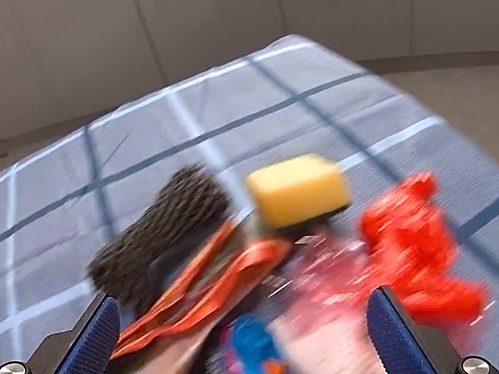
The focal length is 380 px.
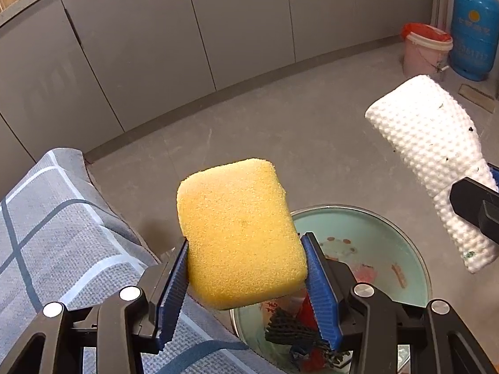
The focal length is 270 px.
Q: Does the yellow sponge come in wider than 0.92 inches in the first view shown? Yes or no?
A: Yes.
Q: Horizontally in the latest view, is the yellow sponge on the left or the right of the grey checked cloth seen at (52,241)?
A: right
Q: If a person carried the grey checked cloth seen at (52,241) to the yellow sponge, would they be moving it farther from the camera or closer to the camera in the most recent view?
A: closer
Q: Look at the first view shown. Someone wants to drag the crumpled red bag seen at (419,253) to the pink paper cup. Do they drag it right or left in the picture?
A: left
